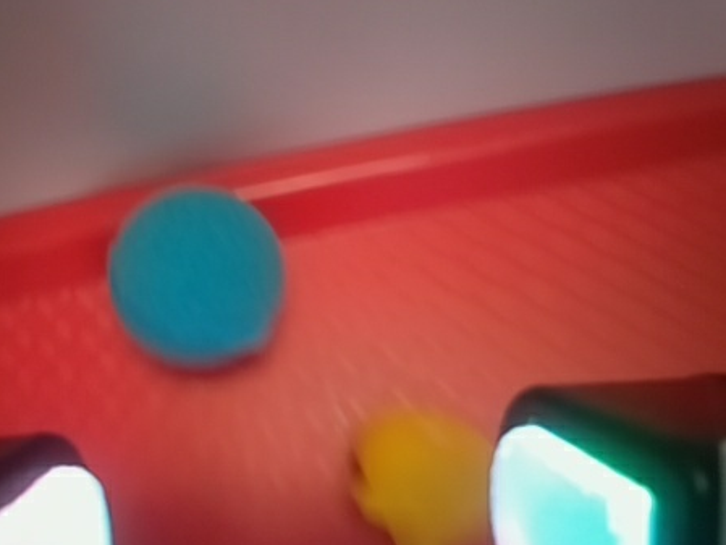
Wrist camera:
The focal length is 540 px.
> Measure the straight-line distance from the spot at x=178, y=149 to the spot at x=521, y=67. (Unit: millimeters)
95
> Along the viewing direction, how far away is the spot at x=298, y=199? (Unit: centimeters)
14.6
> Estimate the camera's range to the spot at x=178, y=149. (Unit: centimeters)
14.0
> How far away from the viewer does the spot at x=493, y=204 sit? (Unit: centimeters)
16.0
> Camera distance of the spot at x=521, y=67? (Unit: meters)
0.146
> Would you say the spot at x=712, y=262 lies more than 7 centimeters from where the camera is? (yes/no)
yes
